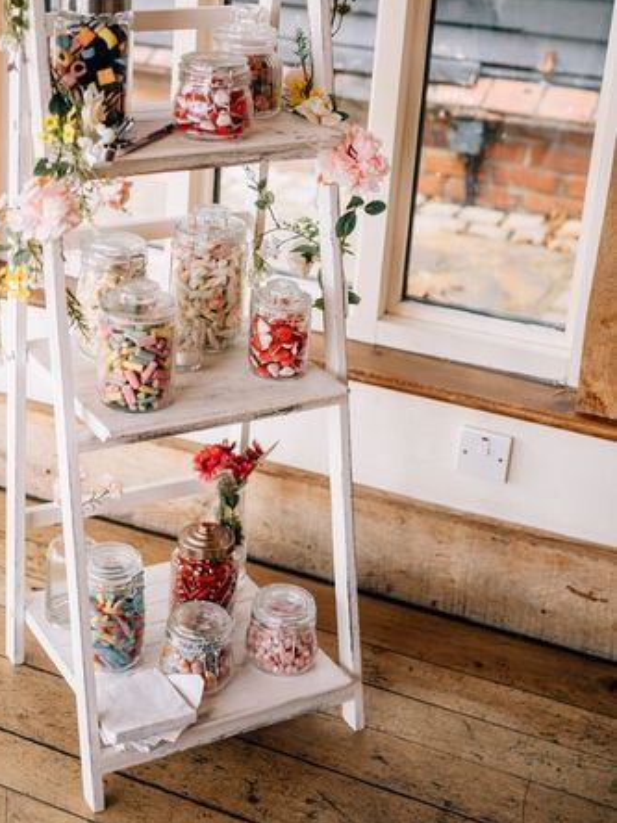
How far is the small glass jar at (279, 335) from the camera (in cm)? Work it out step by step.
Edge pixels: (284, 277), (274, 379)
Physical size: about 16.8 cm
Size in the image = sqrt((284 - 274)^2 + (379 - 277)^2) = 102 px
Focal length: about 1280 px
Distance from the camera = focal length * physical size / size in the image = 1280 * 16.8 / 102 = 210.8 cm
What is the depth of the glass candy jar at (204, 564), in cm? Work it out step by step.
Edge pixels: (204, 520), (204, 602)
Physical size: about 13.9 cm
Size in the image = 602 - 520 = 82 px
Distance from the camera = focal length * physical size / size in the image = 1280 * 13.9 / 82 = 217.0 cm
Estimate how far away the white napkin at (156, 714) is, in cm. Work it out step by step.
Edge pixels: (96, 699), (203, 699)
Physical size: about 17.0 cm
Size in the image = 203 - 96 = 107 px
Distance from the camera = focal length * physical size / size in the image = 1280 * 17.0 / 107 = 203.4 cm
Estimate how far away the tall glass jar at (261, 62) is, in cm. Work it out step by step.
Edge pixels: (228, 14), (279, 103)
Physical size: about 16.7 cm
Size in the image = sqrt((279 - 228)^2 + (103 - 14)^2) = 103 px
Distance from the camera = focal length * physical size / size in the image = 1280 * 16.7 / 103 = 207.5 cm
